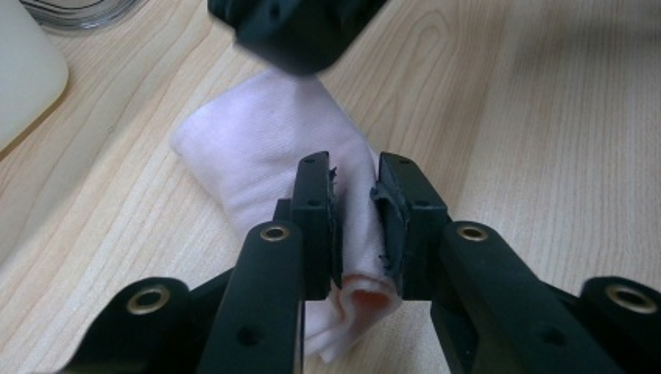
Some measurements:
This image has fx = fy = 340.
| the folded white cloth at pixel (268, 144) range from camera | 102mm |
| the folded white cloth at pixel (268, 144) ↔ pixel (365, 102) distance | 67mm |
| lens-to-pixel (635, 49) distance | 162mm |
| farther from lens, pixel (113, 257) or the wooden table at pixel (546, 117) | the wooden table at pixel (546, 117) |
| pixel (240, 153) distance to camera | 103mm |
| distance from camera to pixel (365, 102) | 154mm |
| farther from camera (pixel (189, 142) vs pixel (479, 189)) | pixel (479, 189) |
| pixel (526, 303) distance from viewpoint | 50mm |
